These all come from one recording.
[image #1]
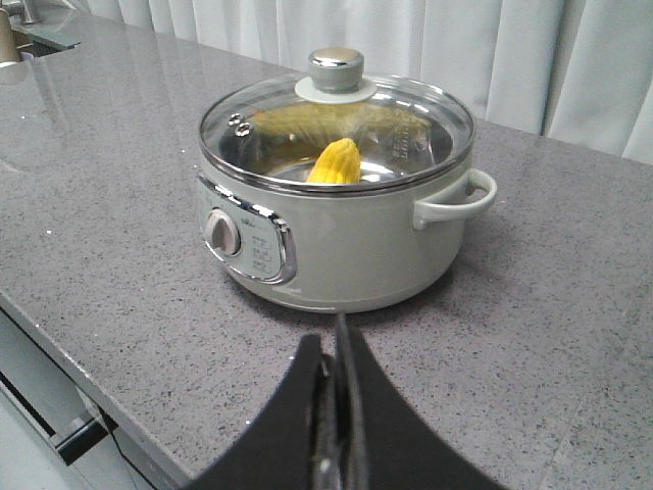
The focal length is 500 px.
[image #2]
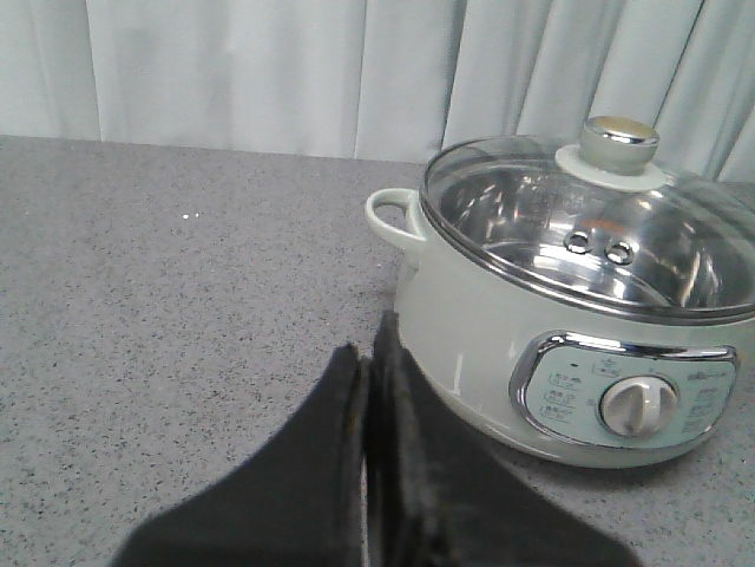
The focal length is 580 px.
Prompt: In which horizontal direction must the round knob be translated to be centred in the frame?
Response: left

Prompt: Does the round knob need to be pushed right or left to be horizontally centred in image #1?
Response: right

